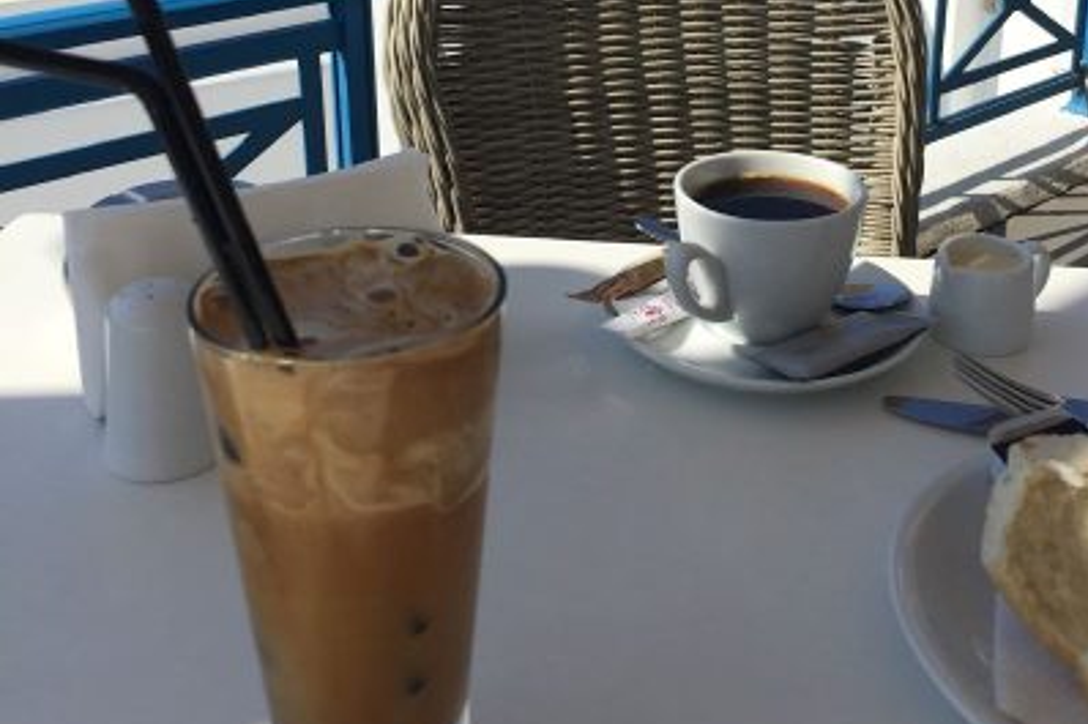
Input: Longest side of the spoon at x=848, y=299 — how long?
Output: 13.2 cm
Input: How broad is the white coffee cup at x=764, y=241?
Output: 8.8 cm
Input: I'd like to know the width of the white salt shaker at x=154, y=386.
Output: 3.5 cm
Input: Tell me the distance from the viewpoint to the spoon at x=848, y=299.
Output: 87.6 cm
